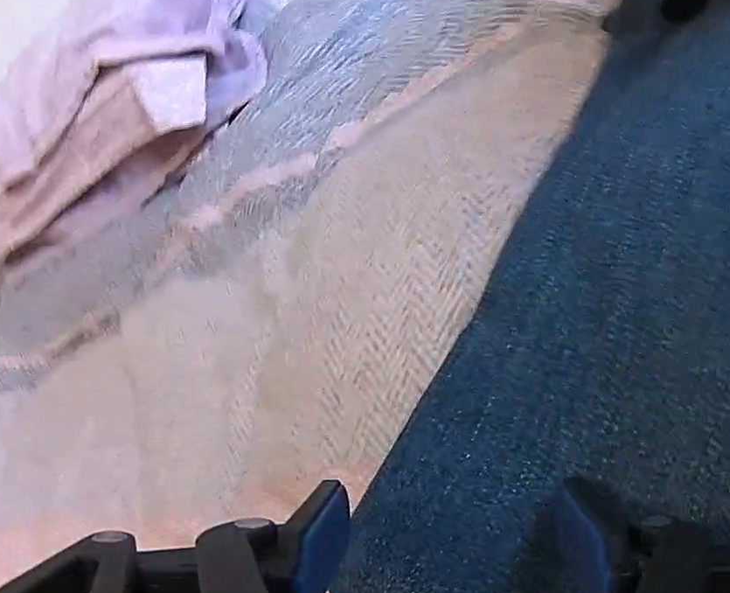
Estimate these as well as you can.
[request] I want to know how far the spot at (195, 239) is from the camera. Report lengths in cm.
[reply] Estimated at 54.9 cm.
[request] The spot at (152, 140) to the spot at (74, 302), how far in cm?
[reply] The distance is about 21.8 cm.
[request] Let me know the depth of the spot at (241, 116). Report lengths in cm.
[reply] Roughly 61.1 cm from the viewpoint.
[request] I want to know how far the spot at (365, 66) is from the spot at (36, 259). Report lengths in cm.
[reply] That's roughly 69.0 cm.
[request] If you measured straight from the spot at (195, 239) to the spot at (246, 167) with a ruler, what would you get in cm?
[reply] Close to 7.5 cm.
